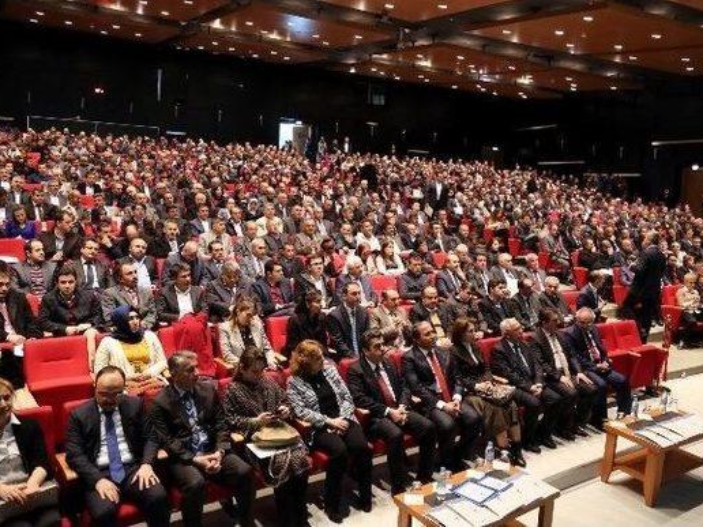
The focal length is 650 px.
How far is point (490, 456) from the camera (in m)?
4.11
